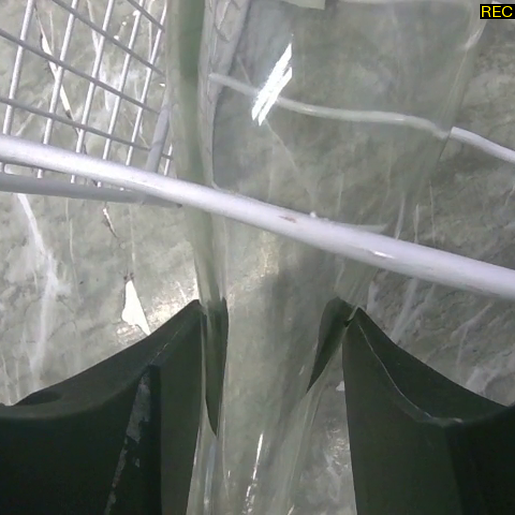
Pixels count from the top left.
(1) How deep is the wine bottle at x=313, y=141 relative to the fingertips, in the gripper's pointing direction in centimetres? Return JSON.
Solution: {"answer_cm": 5.9}
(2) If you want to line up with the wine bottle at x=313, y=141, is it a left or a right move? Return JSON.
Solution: {"answer": "right"}
